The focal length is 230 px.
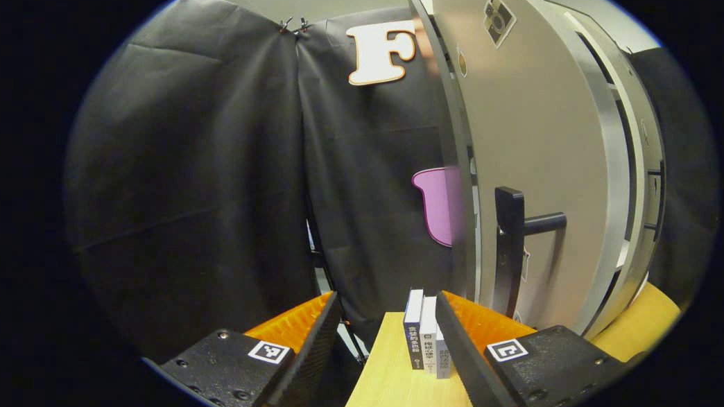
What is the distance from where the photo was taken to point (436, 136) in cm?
60.6

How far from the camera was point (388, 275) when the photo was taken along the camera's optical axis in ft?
2.493

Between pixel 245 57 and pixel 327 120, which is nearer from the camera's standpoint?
pixel 245 57

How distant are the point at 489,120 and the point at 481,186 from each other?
0.110 meters

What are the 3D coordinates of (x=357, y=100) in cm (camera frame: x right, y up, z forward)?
(-2.3, 37.2, 64.2)

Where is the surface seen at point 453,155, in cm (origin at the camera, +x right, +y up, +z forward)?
(14.3, 8.6, 31.9)

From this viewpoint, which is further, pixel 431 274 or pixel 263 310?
pixel 431 274

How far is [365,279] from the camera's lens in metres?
0.756

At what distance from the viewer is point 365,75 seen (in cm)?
59.0

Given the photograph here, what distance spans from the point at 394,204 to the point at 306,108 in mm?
463

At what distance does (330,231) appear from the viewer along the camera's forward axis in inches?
27.92

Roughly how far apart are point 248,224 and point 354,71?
60.9 centimetres

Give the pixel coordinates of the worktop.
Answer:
(396, 403)

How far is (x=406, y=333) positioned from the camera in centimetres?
42.7

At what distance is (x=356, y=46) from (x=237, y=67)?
1.361 ft

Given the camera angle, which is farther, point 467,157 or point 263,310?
point 263,310

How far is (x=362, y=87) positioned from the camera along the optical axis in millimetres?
619

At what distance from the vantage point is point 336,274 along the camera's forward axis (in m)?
0.727
